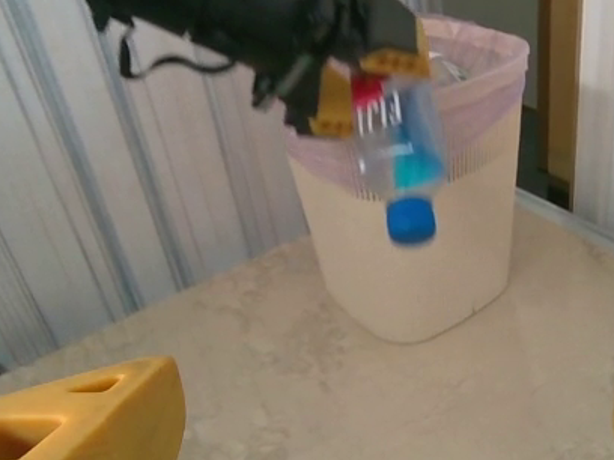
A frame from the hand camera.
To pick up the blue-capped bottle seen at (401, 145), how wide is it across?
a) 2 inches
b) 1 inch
a
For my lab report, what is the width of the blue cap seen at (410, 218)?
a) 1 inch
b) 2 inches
a
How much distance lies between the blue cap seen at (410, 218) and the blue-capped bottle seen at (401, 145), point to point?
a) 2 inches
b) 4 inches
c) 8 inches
a
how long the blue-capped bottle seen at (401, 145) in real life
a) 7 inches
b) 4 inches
b
